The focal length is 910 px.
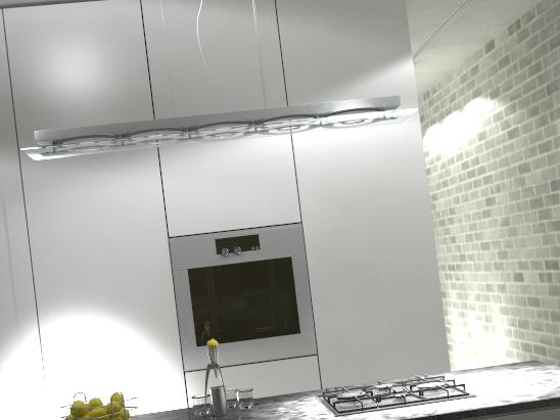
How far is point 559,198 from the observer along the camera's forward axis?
19.2 ft

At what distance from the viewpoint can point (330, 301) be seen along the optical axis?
4.76 meters

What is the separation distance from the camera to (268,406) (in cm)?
345

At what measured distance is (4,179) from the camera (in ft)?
15.2

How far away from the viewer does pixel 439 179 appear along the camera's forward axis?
8.57 meters

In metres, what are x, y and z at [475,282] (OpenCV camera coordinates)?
(1.70, 0.63, 7.81)

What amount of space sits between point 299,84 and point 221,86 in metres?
0.42

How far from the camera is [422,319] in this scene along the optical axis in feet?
15.7

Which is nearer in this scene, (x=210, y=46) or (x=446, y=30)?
(x=210, y=46)

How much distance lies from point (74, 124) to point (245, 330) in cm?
138

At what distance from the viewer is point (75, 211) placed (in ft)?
15.3

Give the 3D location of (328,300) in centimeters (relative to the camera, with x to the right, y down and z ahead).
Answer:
(26, 48, 475)

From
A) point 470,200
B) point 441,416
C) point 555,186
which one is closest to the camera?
point 441,416

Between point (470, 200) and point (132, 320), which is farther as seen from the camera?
point (470, 200)

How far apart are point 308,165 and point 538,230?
7.35ft

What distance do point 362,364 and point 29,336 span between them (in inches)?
67.7

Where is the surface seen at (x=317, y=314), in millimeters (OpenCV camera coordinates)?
(197, 549, 4745)

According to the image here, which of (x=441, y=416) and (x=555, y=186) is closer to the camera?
(x=441, y=416)

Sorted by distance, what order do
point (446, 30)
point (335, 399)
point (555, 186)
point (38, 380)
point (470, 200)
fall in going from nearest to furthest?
point (335, 399) < point (38, 380) < point (555, 186) < point (446, 30) < point (470, 200)

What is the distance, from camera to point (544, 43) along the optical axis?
5.84m

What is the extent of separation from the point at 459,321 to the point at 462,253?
28.5 inches

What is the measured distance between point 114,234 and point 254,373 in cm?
102

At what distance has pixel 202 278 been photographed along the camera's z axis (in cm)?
470
